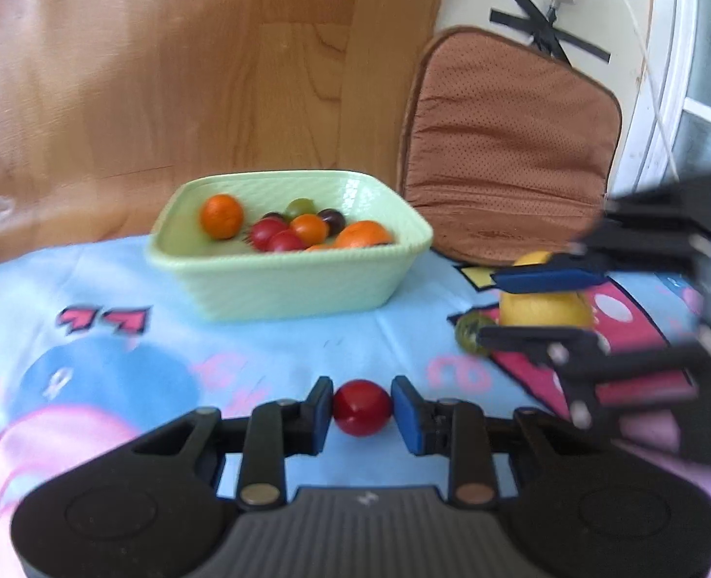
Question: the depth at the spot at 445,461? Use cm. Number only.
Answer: 14.7

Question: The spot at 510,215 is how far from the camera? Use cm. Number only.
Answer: 39.6

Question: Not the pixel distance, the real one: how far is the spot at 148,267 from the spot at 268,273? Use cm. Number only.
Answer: 14.2

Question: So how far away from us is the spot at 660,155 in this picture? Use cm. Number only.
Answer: 40.5

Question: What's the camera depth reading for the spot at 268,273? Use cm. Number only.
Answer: 18.3

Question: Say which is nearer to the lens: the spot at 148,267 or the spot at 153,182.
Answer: spot at 148,267

